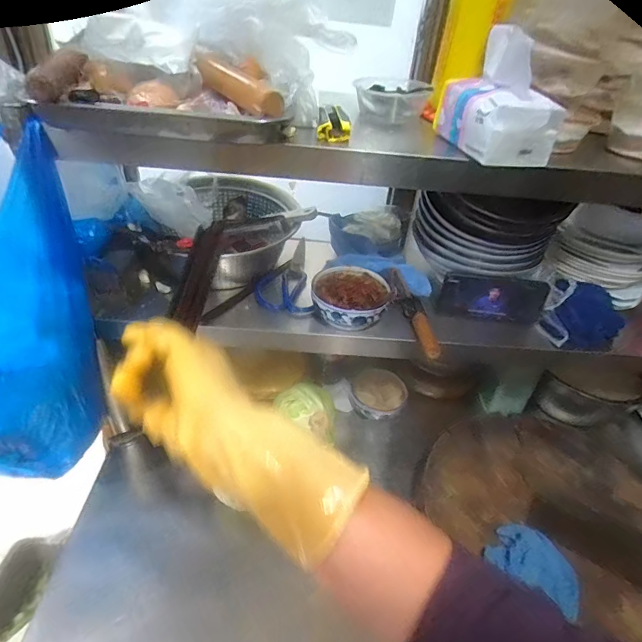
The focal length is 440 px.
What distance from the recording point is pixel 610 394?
2.813 feet

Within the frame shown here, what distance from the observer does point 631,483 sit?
31.45 inches

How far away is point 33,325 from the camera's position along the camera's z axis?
0.53 metres

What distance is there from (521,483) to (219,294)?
0.62 metres

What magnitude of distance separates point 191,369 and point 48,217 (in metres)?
0.30

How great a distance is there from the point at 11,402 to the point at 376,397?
640 mm

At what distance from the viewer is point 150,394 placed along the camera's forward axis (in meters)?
0.39

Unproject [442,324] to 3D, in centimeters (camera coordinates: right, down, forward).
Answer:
(20.8, 0.6, 75.9)

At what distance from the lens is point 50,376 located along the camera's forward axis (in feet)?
1.85

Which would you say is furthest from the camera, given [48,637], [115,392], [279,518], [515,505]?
[515,505]

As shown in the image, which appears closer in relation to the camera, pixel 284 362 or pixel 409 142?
pixel 409 142

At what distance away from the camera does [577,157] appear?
702 mm

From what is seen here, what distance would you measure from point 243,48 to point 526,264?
0.49 meters

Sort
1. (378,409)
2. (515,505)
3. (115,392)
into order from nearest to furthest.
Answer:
(115,392), (515,505), (378,409)

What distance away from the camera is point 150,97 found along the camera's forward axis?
0.46 metres

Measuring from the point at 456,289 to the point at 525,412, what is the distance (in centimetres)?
35.5

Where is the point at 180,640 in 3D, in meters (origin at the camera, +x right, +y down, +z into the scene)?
(-0.194, 0.444, 0.614)

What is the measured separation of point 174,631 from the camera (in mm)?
619

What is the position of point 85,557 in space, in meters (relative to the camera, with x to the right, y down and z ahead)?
(-0.355, 0.356, 0.666)

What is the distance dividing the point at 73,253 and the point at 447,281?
1.774 feet

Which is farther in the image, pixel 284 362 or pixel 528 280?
pixel 284 362

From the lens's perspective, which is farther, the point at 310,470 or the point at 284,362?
the point at 284,362

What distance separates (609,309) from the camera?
2.283ft
